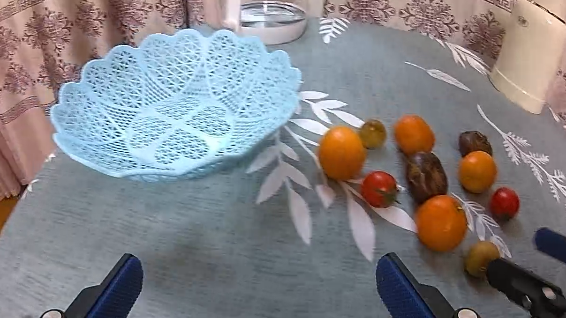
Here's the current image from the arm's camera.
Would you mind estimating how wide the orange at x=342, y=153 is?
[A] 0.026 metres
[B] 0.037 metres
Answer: [B]
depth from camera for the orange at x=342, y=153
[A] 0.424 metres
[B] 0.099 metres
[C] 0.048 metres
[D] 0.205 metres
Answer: [D]
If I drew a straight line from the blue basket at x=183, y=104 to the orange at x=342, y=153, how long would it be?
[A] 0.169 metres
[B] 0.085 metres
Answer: [A]
